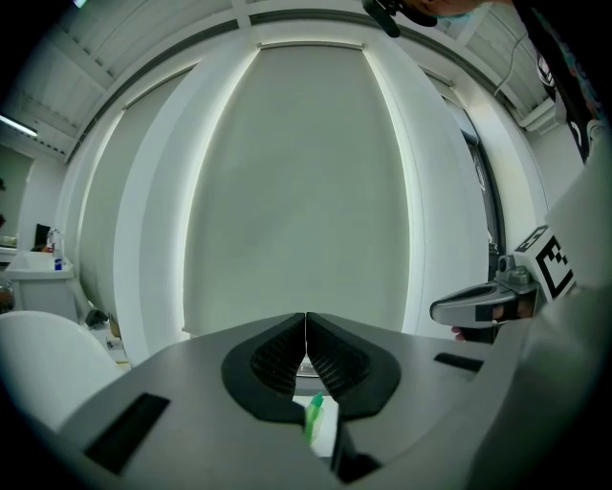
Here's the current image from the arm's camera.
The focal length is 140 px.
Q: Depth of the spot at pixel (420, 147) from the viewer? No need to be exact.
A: Somewhere near 0.37 m.
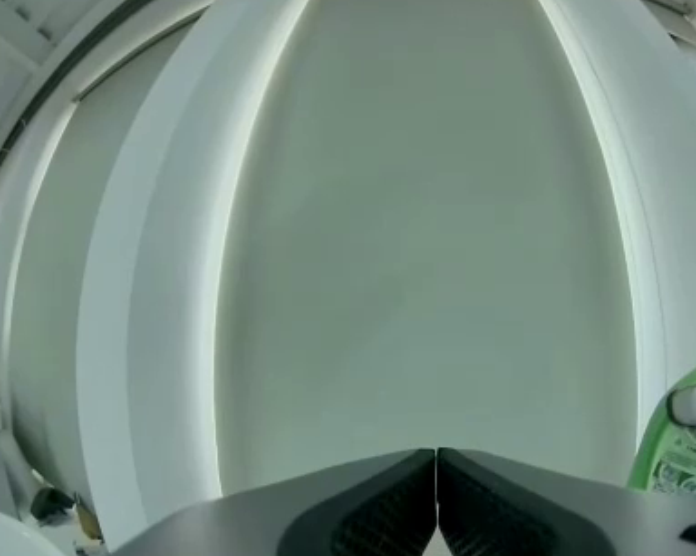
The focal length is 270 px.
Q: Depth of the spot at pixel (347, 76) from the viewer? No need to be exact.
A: Somewhere near 0.65 m.
